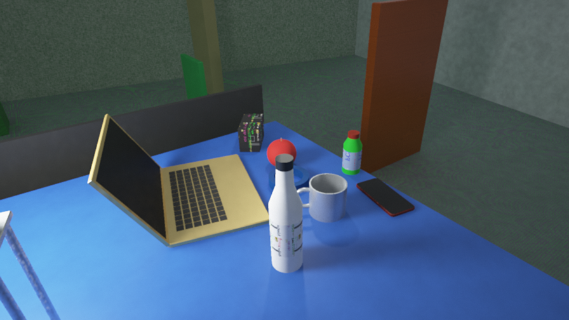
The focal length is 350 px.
quick q: the bottle seen at (x=352, y=153) under 50 in from the cam? yep
quick q: the mug seen at (x=325, y=202) under 10 in from the cam? nope
quick q: the phone seen at (x=385, y=197) under 60 in from the cam? yep
quick q: the point at (x=164, y=221) under 44 in from the cam? yep
quick q: the point at (x=158, y=174) under 30 in from the cam? nope
quick q: the point at (x=350, y=149) under 22 in from the cam? nope
